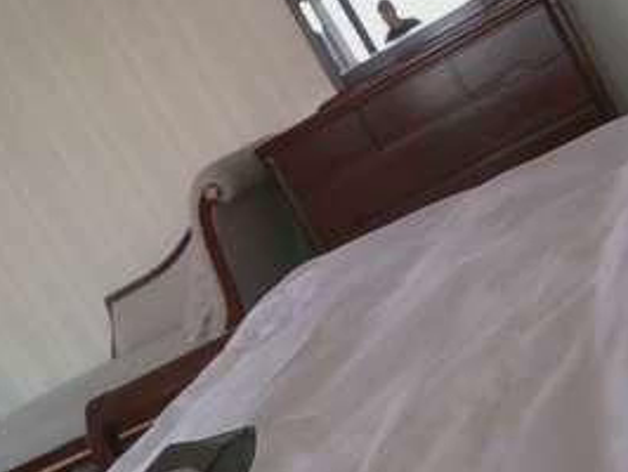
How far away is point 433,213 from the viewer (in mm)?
1461

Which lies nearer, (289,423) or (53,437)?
(289,423)

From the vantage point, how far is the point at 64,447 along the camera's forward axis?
3.60 m

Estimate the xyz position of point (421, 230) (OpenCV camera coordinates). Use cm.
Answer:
(16.1, -0.9, 136.8)

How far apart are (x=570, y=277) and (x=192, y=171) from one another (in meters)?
3.22

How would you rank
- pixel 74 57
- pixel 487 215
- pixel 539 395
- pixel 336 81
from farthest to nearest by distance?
pixel 74 57, pixel 336 81, pixel 487 215, pixel 539 395

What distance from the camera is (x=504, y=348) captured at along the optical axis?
0.70 meters

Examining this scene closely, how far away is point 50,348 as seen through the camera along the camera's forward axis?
441.1 cm

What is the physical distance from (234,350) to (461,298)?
1.846 feet

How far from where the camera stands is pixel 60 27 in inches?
154.64

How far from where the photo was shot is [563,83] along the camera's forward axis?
9.489ft

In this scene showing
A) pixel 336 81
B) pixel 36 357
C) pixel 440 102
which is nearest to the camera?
pixel 440 102

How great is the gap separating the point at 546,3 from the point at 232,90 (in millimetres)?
1408

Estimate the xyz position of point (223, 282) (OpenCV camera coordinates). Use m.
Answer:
(-0.295, 0.154, 3.167)

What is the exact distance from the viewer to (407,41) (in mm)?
3447

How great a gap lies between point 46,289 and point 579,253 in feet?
12.40

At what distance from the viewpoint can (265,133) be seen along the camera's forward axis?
12.375 feet

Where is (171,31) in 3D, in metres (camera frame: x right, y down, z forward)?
(-0.557, -0.814, 3.780)

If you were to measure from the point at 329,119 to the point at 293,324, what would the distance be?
6.638 ft

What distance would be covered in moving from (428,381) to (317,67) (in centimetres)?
298.7

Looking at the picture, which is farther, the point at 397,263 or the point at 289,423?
the point at 397,263

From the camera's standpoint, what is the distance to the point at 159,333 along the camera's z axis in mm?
3990

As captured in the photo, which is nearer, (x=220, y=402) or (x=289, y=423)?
(x=289, y=423)
